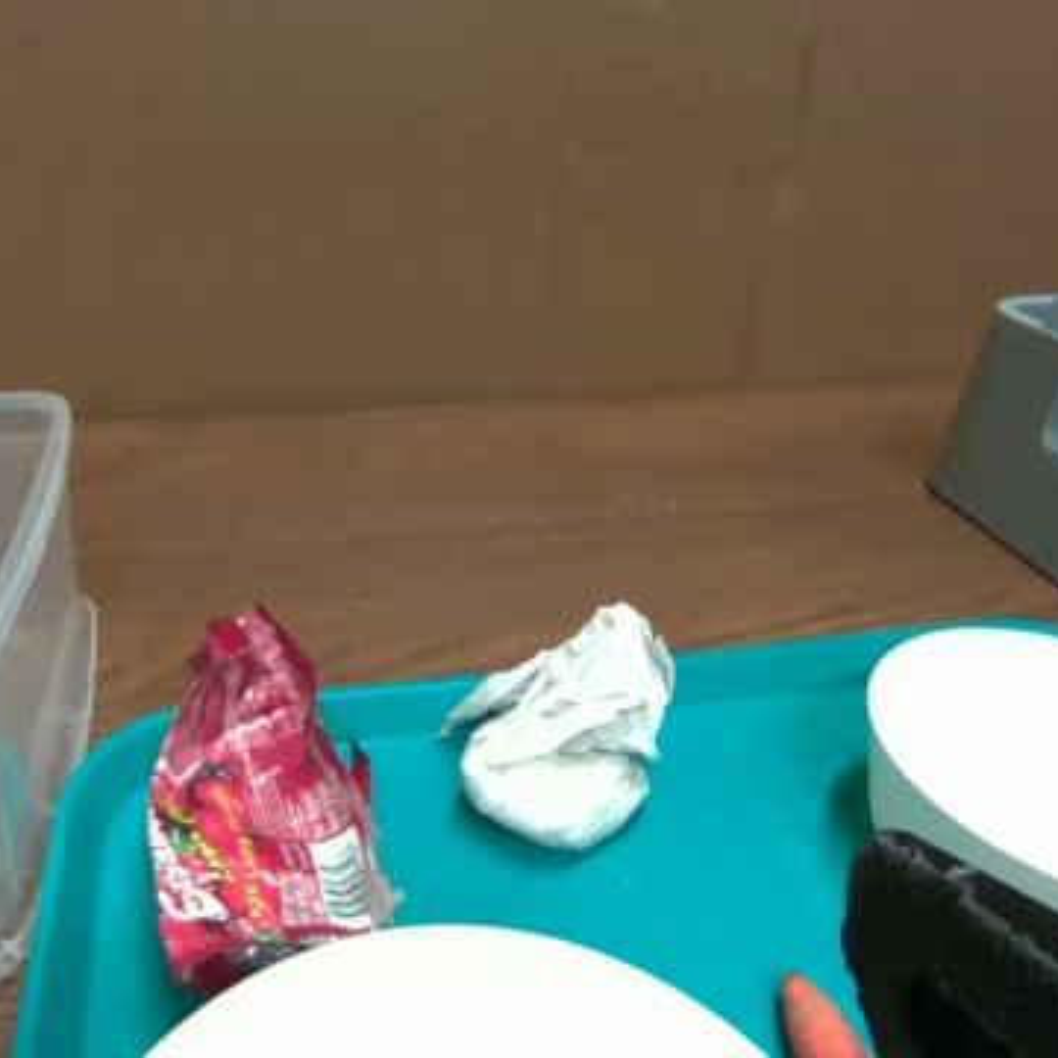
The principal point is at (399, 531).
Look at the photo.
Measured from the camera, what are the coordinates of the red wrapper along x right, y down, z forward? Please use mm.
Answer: (-35, 98, 264)
